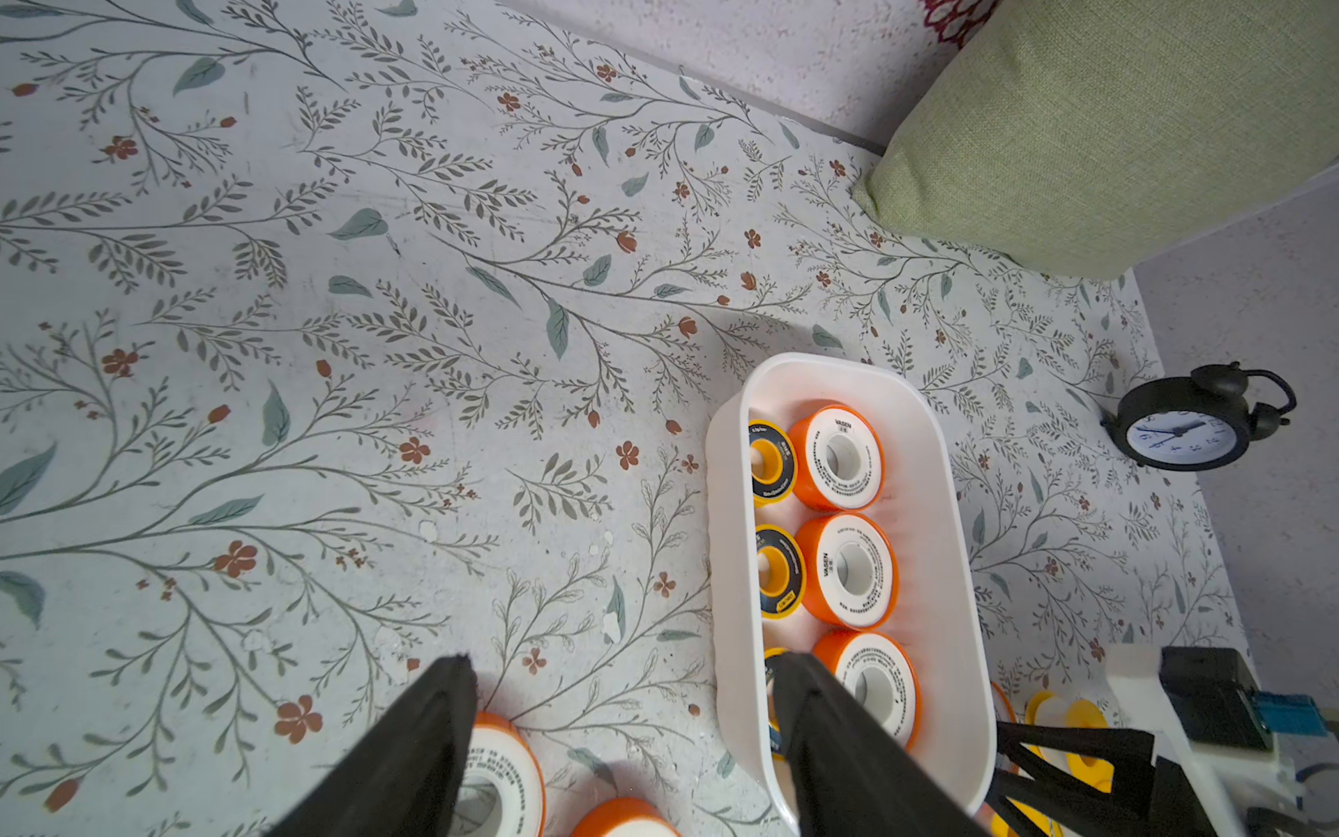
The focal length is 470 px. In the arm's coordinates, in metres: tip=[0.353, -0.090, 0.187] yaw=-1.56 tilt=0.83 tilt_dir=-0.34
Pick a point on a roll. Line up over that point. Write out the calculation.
Roll: at (844, 545)
Going straight down, the gripper lands at: (522, 608)
Offset right in the picture ≈ 0.208 m
Offset up in the picture ≈ 0.033 m
Picture right, in the arm's axes = (cos(yaw), sin(yaw)) = (cos(-1.56), sin(-1.56)) = (0.011, -1.000)
Picture up, in the arm's axes = (-sin(yaw), cos(yaw)) = (1.000, 0.011)
Move = offset right * picture right + offset up * picture up = 0.208 * (0.011, -1.000) + 0.033 * (1.000, 0.011) = (0.035, -0.208) m
New position = tip + move = (0.353, -0.090) + (0.035, -0.208) = (0.388, -0.298) m
Length of the move = sqrt(0.035^2 + (-0.208)^2) = 0.211 m
Lined up already (within 0.02 m)? 0.211 >= 0.02, so no
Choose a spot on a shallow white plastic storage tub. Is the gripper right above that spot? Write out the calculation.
Shallow white plastic storage tub: at (797, 381)
Going straight down, the gripper lands at: (522, 608)
Offset right in the picture ≈ 0.166 m
Offset up in the picture ≈ 0.131 m
Picture right, in the arm's axes = (cos(yaw), sin(yaw)) = (cos(-1.56), sin(-1.56)) = (0.011, -1.000)
Picture up, in the arm's axes = (-sin(yaw), cos(yaw)) = (1.000, 0.011)
Move = offset right * picture right + offset up * picture up = 0.166 * (0.011, -1.000) + 0.131 * (1.000, 0.011) = (0.133, -0.165) m
New position = tip + move = (0.353, -0.090) + (0.133, -0.165) = (0.486, -0.255) m
Length of the move = sqrt(0.133^2 + (-0.165)^2) = 0.212 m
Lined up (within 0.02 m)? 0.212 >= 0.02, so no
